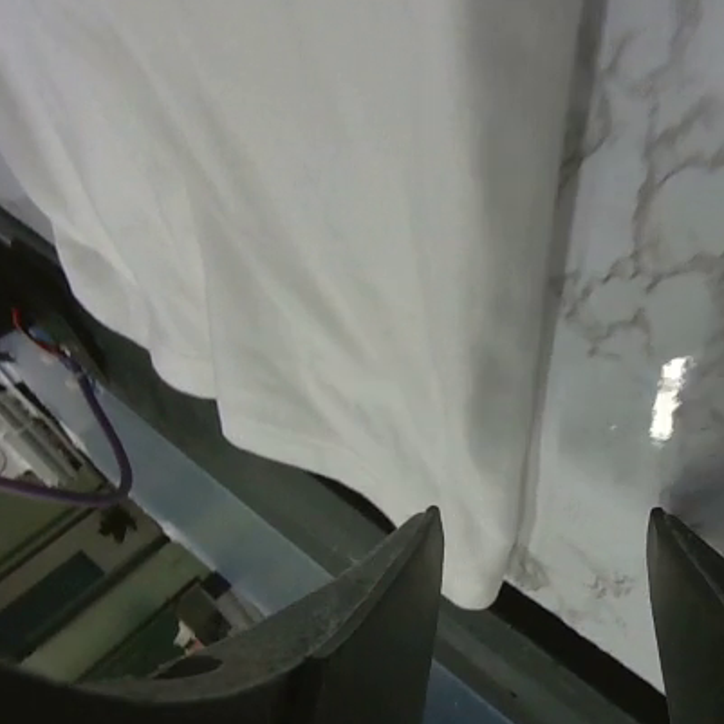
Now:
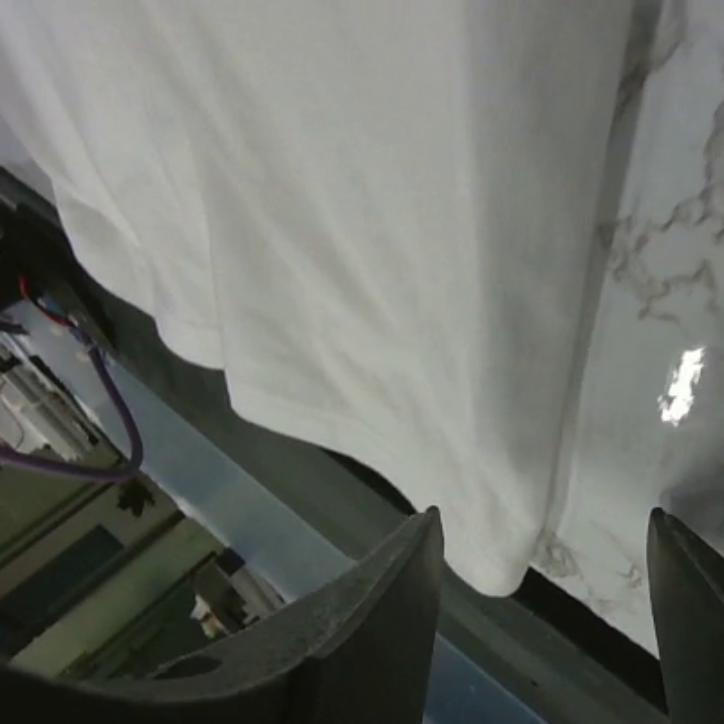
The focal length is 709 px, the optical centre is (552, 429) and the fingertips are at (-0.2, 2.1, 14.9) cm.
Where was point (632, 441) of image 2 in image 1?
[589, 464]
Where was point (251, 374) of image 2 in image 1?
[243, 403]
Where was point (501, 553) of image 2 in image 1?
[477, 568]
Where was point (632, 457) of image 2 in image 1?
[590, 478]
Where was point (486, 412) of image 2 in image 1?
[460, 437]
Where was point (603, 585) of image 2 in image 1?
[572, 597]
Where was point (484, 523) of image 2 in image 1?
[460, 540]
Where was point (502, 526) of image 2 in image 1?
[478, 542]
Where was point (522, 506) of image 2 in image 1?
[495, 524]
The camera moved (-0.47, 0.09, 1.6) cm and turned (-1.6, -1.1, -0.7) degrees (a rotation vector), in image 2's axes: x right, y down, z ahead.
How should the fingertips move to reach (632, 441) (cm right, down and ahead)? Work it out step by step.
Same point in image 1: (589, 464)
Lens distortion: small
With the camera's turn undone = (589, 464) rotated by (1.6, 1.1, 0.7) degrees = (602, 445)
Disparity in x = 602 − 632 = -30 px
Pixels from centre = 602 − 552 = 50 px
Depth = (focal length × move right − pixels from centre × move ahead) ÷ disparity = (709 × (-0.47) − 50 × 1.6) ÷ (-30) = (-333.23 − 80) ÷ (-30) = -413.23 ÷ (-30) = 13.8 cm
Right of the camera = (x − centre x) × depth ÷ focal length = (632 − 552) × 13.8 ÷ 709 = 1.6 cm
Down from the camera = (y − centre y) × depth ÷ focal length = (441 − 429) × 13.8 ÷ 709 = 0.2 cm
Offset = (right, down, depth) − fingertips = (1.6, 0.2, 13.8) − (-0.2, 2.1, 14.9) = (1.8, -1.9, -1.1) cm
If I closed now, would that point be between the fingertips? no
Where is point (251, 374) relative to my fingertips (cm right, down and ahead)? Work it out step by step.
Same point in image 1: (243, 403)
Lens distortion: small
With the camera's turn undone = (243, 403) rotated by (1.6, 1.1, 0.7) degrees = (259, 380)
Disparity in x = 259 − 251 = 8 px, too small to triangulate
Estimated depth ≈ 20.7 cm
Right of the camera = (x − centre x) × depth ÷ focal length = (251 − 552) × 20.7 ÷ 709 = -8.8 cm
Down from the camera = (y − centre y) × depth ÷ focal length = (374 − 429) × 20.7 ÷ 709 = -1.6 cm
Offset = (right, down, depth) − fingertips = (-8.8, -1.6, 20.7) − (-0.2, 2.1, 14.9) = (-8.6, -3.7, 5.8) cm
If I closed now, would that point be between the fingertips? no
